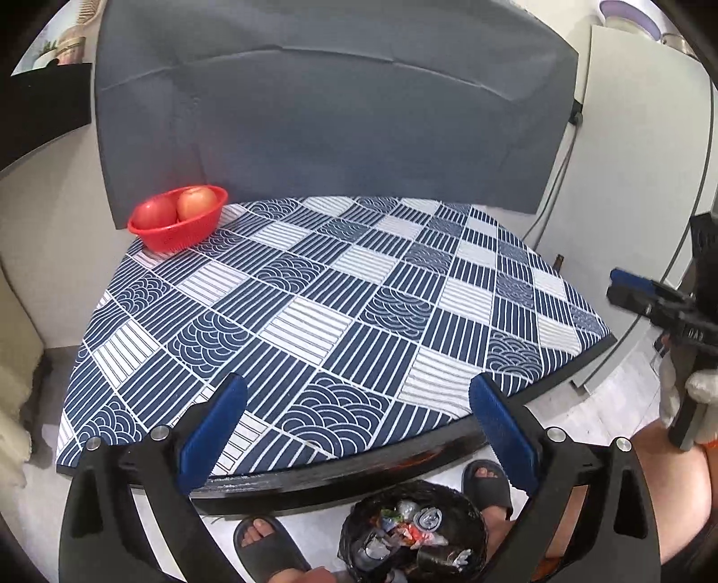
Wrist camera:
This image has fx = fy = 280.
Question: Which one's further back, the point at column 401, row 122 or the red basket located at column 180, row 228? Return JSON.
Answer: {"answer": "point at column 401, row 122"}

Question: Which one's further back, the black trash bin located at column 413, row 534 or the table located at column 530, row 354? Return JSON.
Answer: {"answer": "black trash bin"}

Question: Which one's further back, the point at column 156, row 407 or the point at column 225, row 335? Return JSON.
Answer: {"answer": "point at column 225, row 335"}

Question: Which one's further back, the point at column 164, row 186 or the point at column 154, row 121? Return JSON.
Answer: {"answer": "point at column 164, row 186"}

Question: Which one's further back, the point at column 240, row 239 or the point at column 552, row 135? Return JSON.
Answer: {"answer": "point at column 552, row 135"}

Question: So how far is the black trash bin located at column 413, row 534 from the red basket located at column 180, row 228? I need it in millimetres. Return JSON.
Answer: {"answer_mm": 647}

